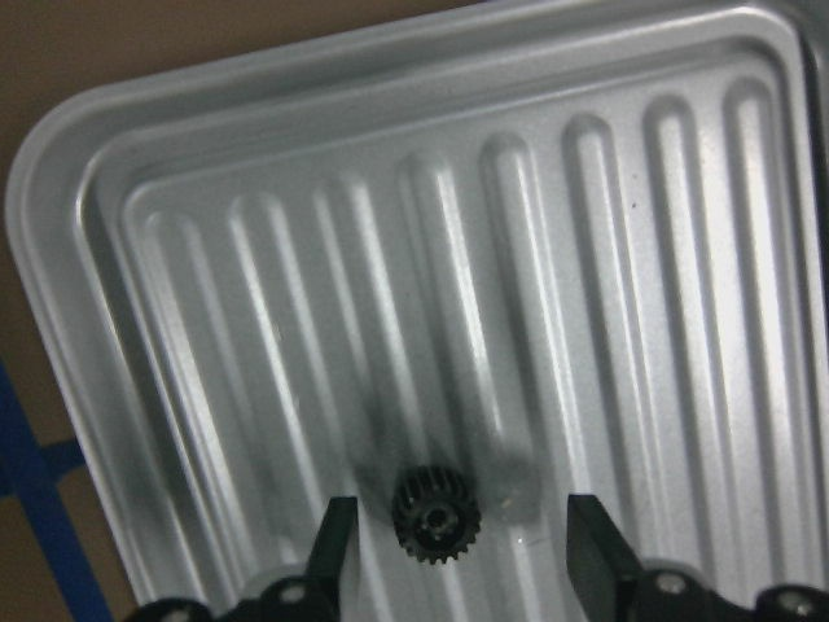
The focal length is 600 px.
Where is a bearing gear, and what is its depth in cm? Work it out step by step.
Location: (435, 515)
Opposite edges: (425, 467), (446, 560)
Span in the image = √((446 - 425)² + (560 - 467)²) = 95 px
Actual span ≈ 2.3 cm
Distance from the camera = focal length × actual span / span in the image = 600 × 2.3 / 95 = 14.5 cm
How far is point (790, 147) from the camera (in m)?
0.15
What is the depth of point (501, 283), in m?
0.15
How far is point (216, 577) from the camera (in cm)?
15.9
